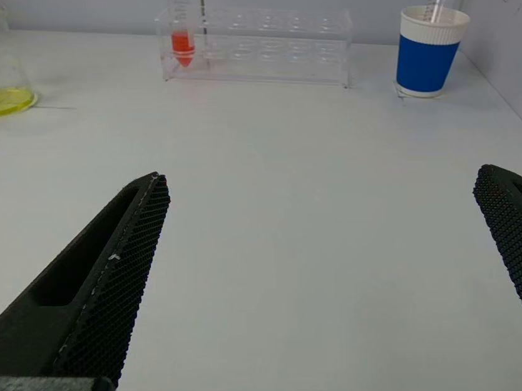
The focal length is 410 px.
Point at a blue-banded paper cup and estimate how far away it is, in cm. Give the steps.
Position in the image: (430, 39)
Endpoints: (427, 97), (434, 23)
Span in pixels = √((434 − 427)² + (97 − 23)²) = 74 px
Real span ≈ 8.9 cm
Distance from the camera = focal length × real span ÷ span in pixels = 410 × 8.9 ÷ 74 = 49.3 cm
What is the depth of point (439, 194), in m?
0.35
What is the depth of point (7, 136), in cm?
40.2
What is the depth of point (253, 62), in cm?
52.9
